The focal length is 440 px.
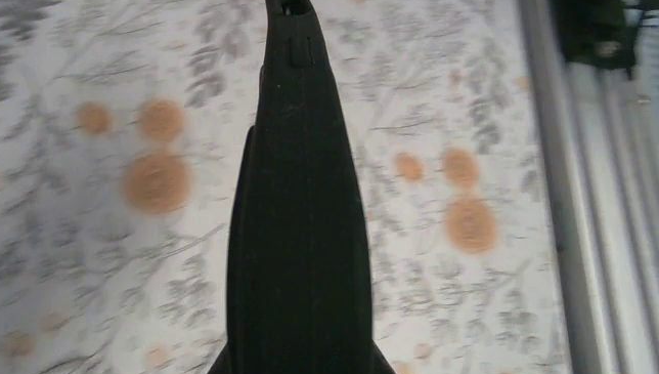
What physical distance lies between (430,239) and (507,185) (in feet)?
0.251

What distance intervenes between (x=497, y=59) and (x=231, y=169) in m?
0.234

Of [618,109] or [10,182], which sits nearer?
[10,182]

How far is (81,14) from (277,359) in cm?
29.9

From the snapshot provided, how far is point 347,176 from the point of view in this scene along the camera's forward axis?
64 millimetres

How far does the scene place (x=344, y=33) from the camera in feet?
1.074

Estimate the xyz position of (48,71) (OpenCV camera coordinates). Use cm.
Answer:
(-17.2, -7.1, 25.4)

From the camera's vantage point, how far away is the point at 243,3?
31.0 centimetres

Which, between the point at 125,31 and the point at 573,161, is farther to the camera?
the point at 573,161

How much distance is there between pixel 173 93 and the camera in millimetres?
273

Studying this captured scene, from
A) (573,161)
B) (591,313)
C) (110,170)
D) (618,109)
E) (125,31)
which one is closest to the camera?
(110,170)

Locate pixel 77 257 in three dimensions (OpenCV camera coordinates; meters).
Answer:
(-0.136, 0.038, 0.228)

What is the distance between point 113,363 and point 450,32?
32.8cm

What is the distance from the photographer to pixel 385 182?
29.7cm

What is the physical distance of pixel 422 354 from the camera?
0.268 meters

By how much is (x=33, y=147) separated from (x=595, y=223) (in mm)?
374

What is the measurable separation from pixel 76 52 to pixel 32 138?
62 mm

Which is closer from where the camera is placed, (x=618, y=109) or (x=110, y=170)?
(x=110, y=170)

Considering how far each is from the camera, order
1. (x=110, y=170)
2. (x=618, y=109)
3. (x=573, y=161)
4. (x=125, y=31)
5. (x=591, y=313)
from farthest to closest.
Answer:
(x=618, y=109) > (x=573, y=161) > (x=591, y=313) > (x=125, y=31) > (x=110, y=170)

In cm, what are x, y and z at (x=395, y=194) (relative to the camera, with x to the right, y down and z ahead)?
(4.3, 0.4, 29.7)

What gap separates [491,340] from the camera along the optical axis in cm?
28.3

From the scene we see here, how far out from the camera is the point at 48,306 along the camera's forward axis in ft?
0.710

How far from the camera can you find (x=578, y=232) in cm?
32.8
